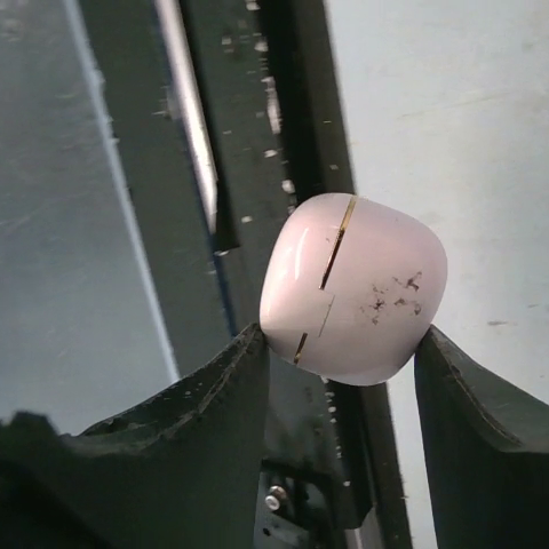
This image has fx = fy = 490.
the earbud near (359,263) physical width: 4.4cm
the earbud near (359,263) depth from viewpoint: 11.9cm
